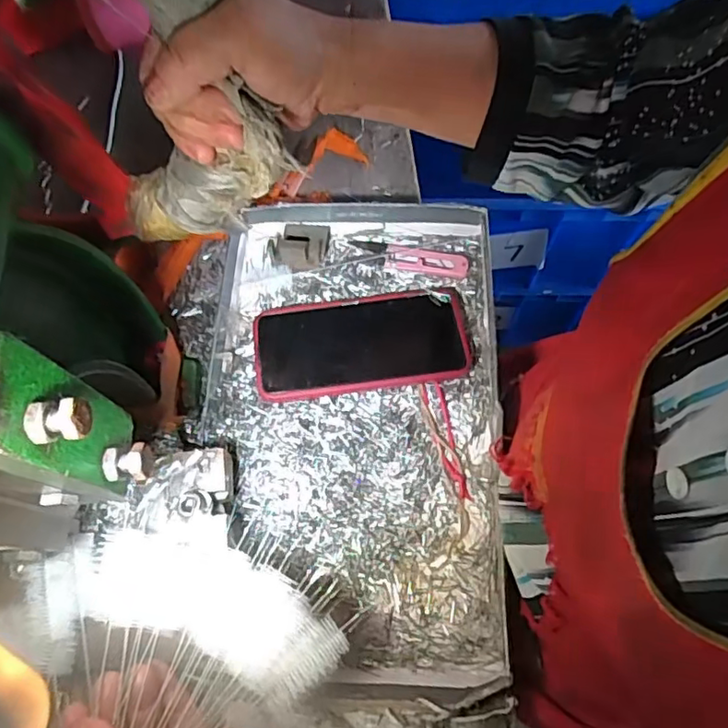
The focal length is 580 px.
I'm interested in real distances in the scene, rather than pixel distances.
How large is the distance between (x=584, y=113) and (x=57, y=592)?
39.0cm

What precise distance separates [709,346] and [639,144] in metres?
0.158

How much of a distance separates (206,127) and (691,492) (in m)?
0.273

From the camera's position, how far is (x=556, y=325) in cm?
108.0

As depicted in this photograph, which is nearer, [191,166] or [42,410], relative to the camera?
[42,410]

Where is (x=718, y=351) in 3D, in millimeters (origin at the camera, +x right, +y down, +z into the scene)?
(135, -5, 221)

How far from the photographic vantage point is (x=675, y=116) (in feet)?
0.973

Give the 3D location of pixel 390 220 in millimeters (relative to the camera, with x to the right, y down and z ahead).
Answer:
(22, -122, 492)

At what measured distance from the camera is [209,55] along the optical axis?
0.794 feet

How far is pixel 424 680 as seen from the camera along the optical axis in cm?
36.5

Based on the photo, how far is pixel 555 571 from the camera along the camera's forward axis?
1.110ft

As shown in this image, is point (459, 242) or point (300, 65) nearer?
point (300, 65)

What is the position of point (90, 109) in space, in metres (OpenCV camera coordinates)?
(-0.280, -0.261, 0.591)

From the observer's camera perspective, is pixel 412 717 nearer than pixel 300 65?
No

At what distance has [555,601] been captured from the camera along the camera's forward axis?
33.6 cm

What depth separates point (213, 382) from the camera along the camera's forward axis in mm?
432

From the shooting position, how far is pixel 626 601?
10.43 inches

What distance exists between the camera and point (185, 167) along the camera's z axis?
1.069 feet

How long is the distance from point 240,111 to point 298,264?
0.222 metres

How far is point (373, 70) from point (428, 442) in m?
0.253

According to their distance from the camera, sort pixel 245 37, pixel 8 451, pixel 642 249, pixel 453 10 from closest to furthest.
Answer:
pixel 8 451, pixel 245 37, pixel 642 249, pixel 453 10

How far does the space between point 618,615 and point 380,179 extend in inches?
16.04

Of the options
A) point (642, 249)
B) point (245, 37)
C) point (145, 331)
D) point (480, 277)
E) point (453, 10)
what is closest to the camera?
point (245, 37)
